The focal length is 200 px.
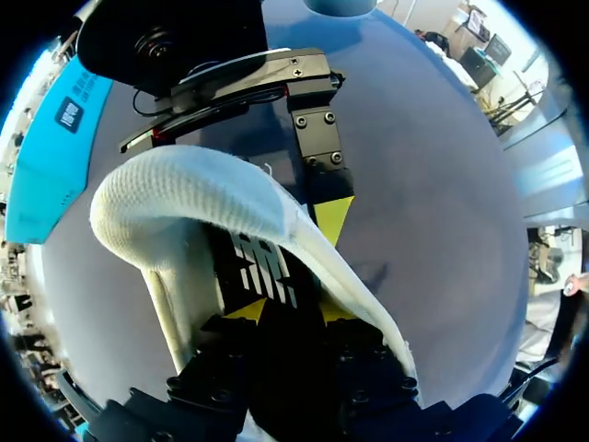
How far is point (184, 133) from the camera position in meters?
0.099

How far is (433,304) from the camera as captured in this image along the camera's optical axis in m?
0.137

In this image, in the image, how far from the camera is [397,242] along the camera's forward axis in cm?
14.4

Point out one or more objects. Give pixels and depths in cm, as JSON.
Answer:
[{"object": "black insole", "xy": [263, 268], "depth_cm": 10.5}]

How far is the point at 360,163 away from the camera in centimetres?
15.2

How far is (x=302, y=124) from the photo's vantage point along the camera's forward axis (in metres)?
0.080

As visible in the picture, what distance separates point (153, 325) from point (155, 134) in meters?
0.166

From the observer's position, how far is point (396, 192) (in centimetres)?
14.9

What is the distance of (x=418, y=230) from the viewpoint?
0.145 m

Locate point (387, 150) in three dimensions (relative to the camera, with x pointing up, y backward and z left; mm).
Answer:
(69, -154, -87)

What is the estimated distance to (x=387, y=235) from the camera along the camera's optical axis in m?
0.145

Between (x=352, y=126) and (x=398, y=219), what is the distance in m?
0.092

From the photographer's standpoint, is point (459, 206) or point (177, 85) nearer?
point (177, 85)

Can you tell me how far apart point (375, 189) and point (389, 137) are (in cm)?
5.9

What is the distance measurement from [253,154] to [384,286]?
0.152 metres

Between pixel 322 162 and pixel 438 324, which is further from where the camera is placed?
pixel 438 324

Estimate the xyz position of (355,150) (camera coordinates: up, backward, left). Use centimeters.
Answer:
(6.5, -15.3, -5.4)

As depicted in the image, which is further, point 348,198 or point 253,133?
point 253,133
